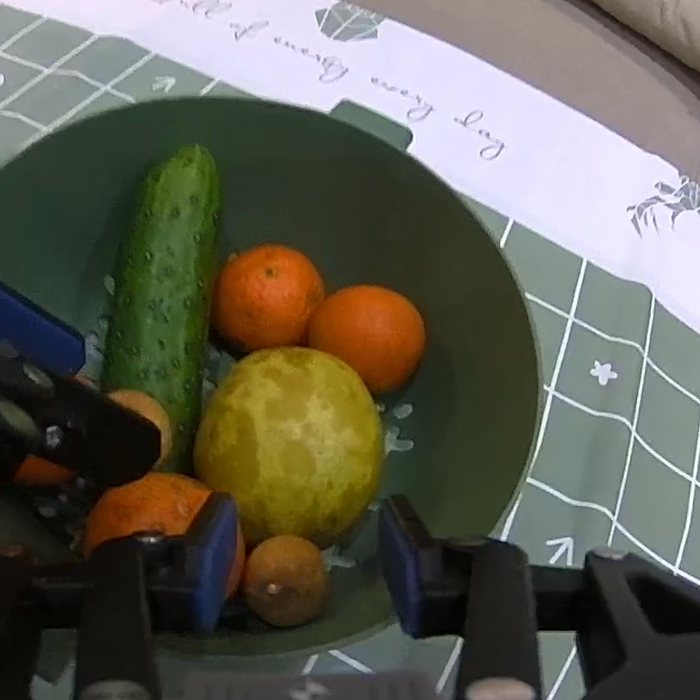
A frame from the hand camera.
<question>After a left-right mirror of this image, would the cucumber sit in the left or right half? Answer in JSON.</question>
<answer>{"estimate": "right"}</answer>
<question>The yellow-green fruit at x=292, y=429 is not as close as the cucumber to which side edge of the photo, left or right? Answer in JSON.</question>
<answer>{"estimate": "left"}</answer>
